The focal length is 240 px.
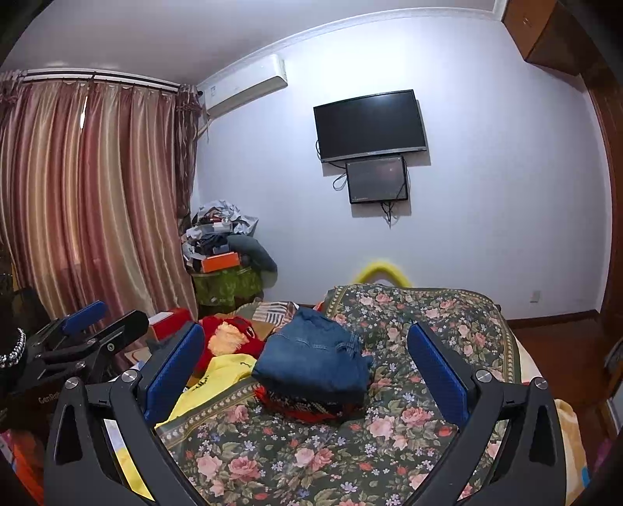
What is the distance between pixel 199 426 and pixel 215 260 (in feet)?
4.17

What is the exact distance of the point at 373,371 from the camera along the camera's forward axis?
0.55m

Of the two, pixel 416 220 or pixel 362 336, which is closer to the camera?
pixel 362 336

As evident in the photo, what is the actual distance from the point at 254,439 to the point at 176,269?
1588 millimetres

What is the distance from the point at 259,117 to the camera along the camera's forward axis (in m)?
1.65

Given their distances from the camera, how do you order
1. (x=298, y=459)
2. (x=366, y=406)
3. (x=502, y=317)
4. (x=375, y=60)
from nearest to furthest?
1. (x=298, y=459)
2. (x=366, y=406)
3. (x=502, y=317)
4. (x=375, y=60)

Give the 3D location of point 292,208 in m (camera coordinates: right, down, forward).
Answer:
(-0.094, -0.370, 1.738)

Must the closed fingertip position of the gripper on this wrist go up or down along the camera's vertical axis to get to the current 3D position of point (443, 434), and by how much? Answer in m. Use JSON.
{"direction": "down", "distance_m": 0.275}

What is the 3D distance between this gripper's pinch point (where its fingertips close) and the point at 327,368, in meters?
0.35

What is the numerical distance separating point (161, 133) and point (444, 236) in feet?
7.39

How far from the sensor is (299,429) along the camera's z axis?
1.350ft

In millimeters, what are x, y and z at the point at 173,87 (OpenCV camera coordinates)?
(-1179, -1528, 1488)

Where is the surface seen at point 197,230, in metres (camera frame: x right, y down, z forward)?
(-0.870, -0.223, 1.785)

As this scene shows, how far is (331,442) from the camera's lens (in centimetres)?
34.2

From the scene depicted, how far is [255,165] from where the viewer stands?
1.77 m

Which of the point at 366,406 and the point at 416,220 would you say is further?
the point at 416,220

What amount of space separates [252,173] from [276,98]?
646 mm

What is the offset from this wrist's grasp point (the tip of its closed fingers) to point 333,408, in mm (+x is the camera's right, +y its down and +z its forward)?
(56, 272, 291)

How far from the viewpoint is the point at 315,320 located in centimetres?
59.0

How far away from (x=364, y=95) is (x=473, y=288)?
1.47 meters

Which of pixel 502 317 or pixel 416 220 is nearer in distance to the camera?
pixel 502 317

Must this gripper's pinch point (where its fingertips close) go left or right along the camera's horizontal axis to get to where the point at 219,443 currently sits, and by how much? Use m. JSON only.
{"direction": "left", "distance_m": 0.164}

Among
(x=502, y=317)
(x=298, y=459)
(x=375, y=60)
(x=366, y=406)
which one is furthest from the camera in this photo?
(x=375, y=60)

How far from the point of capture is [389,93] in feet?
3.89

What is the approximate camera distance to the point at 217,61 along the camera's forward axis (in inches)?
54.56

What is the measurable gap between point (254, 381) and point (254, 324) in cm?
52.0

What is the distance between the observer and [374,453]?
0.967 ft
